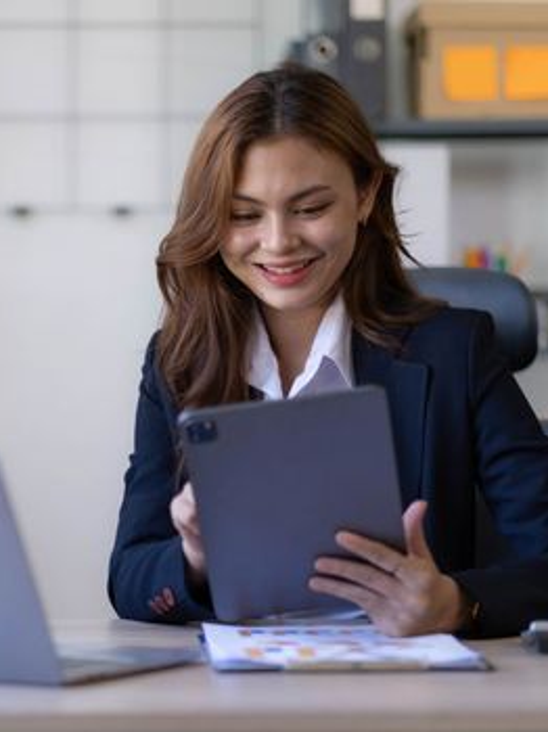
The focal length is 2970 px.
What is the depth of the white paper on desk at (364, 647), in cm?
234.6
